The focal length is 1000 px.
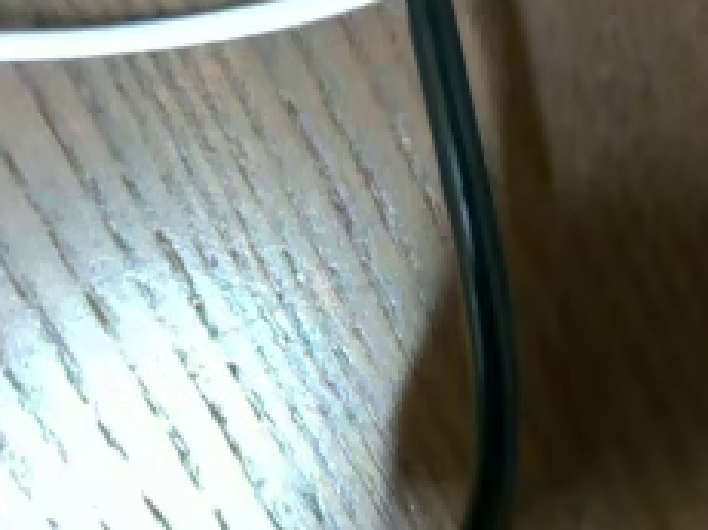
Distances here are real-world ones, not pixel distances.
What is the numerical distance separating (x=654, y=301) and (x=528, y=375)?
1.7 cm

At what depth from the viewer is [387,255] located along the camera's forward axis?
0.113 m

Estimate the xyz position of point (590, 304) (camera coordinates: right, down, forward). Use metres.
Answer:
(0.027, 0.005, 0.110)

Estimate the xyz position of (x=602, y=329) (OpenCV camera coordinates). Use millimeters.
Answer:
(28, 7, 110)

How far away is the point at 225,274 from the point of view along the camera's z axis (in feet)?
0.384

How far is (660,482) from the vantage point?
11.2cm

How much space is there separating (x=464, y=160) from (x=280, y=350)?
0.100 feet

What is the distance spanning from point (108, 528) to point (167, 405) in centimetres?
1.7

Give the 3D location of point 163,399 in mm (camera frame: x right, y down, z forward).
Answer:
(-20, 15, 121)

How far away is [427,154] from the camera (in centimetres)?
11.1

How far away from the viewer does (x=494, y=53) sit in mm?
108

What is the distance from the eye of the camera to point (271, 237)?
11.5 cm

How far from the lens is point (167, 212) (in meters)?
0.117

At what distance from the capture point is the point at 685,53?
0.340 feet

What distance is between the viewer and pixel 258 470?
0.394 feet

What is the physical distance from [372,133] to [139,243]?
0.093 feet

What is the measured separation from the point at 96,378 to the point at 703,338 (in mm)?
68
